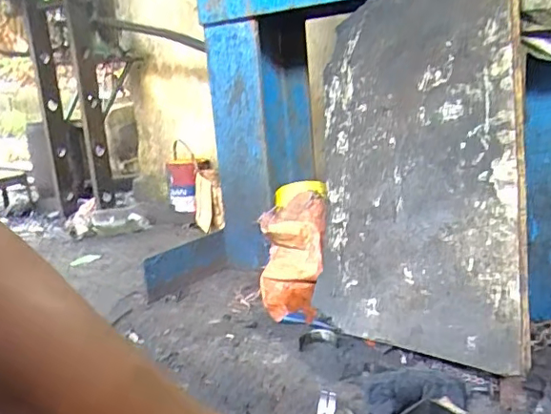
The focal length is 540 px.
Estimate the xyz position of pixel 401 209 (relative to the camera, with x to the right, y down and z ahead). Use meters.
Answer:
(0.224, 0.004, 0.955)

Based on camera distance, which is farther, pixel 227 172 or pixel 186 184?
pixel 186 184

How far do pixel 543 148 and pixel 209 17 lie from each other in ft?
2.493

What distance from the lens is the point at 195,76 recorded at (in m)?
1.856

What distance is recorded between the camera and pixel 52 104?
1958 mm

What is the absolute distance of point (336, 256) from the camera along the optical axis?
1.119 metres

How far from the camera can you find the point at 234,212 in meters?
1.359

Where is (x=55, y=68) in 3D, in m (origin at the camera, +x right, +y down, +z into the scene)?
(-0.771, -0.487, 1.892)

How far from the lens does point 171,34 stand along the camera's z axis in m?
1.761

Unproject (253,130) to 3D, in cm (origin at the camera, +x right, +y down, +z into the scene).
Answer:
(-5.3, -18.1, 126.8)

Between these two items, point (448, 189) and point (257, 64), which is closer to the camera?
point (448, 189)

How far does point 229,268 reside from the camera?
140.9cm

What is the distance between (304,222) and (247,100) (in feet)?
1.025

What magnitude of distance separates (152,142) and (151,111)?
196 mm

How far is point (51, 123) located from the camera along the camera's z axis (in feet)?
6.525

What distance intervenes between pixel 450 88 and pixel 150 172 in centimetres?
169.2

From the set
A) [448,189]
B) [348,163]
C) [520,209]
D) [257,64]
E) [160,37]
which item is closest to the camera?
[520,209]

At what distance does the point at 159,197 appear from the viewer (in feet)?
6.899

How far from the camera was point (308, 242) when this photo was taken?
4.073 feet

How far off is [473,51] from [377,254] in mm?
386

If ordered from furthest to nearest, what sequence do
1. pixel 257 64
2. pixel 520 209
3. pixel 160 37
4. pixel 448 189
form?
pixel 160 37
pixel 257 64
pixel 448 189
pixel 520 209

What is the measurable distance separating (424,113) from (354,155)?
0.626 ft

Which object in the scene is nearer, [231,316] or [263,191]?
[231,316]
